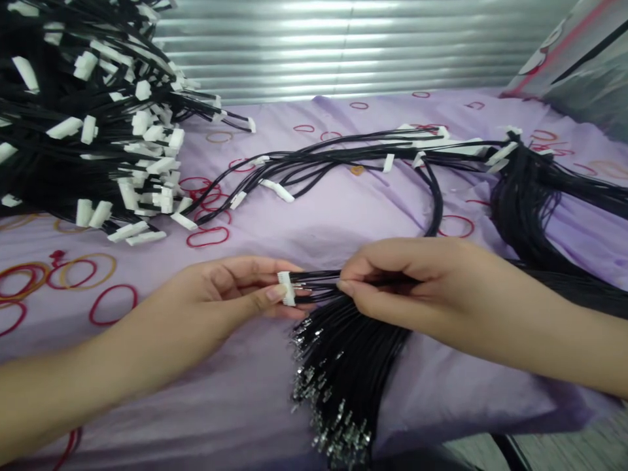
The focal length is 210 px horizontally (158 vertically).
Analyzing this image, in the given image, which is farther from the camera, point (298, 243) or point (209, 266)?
point (298, 243)

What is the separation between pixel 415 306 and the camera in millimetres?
110

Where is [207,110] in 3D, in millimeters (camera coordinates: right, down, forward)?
(-145, -227, 261)

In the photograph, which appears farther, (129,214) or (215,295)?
(129,214)

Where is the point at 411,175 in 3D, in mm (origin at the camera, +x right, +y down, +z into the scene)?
(122, -103, 288)

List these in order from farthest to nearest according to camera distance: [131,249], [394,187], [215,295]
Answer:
[394,187] > [131,249] > [215,295]

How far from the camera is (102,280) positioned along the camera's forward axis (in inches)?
5.97

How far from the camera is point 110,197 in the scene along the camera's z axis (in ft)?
0.57

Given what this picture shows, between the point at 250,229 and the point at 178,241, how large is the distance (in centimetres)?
7.2

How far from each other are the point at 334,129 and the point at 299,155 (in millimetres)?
116

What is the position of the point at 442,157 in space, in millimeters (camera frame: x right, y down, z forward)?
(170, -142, 309)

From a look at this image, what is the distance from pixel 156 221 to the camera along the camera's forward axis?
0.637 feet

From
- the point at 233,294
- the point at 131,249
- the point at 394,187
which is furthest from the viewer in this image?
the point at 394,187

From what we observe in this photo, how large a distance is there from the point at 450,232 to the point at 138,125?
336mm

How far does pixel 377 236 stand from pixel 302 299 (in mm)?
114

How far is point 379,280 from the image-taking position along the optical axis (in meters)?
0.14

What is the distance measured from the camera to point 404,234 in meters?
0.22

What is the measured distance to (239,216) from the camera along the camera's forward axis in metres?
0.21

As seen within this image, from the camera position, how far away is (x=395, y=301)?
0.11 metres

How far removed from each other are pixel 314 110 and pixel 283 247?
0.38 meters

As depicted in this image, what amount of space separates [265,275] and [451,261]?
0.370 ft

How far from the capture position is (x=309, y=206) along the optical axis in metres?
0.23

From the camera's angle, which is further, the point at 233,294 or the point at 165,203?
the point at 165,203
